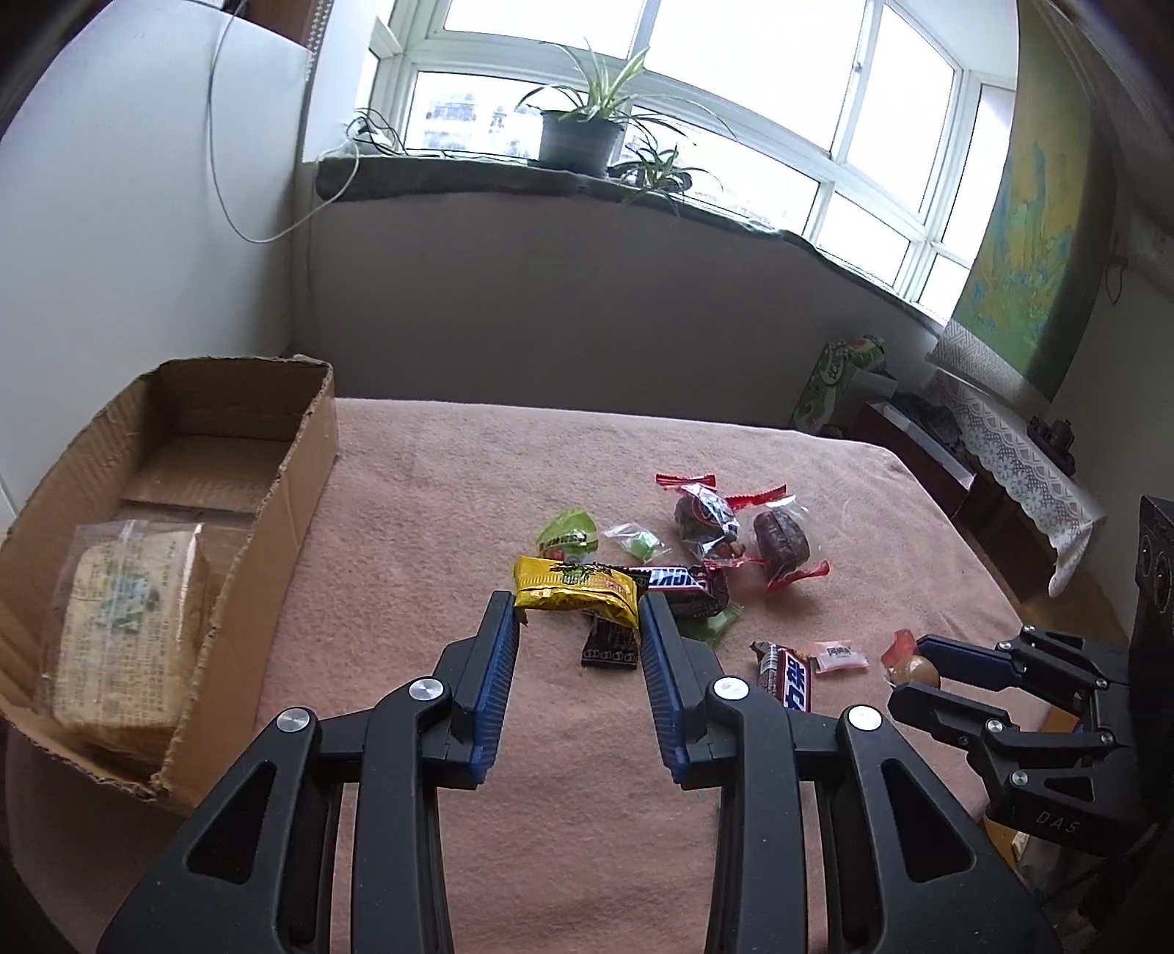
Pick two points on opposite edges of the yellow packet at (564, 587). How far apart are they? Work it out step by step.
True size ≈ 3.4 cm
Edges: (515, 578), (636, 601)
Size in pixels = √((636 − 515)² + (601 − 578)²) = 123 px
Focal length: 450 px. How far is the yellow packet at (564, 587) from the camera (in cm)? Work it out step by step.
Distance = focal length × true size ÷ size in pixels = 450 × 3.4 ÷ 123 = 12.4 cm
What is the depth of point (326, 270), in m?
0.600
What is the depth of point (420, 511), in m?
0.258
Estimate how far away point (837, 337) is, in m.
0.900
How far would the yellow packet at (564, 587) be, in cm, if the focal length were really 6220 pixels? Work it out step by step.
Distance = focal length × true size ÷ size in pixels = 6220 × 3.4 ÷ 123 = 171.9 cm
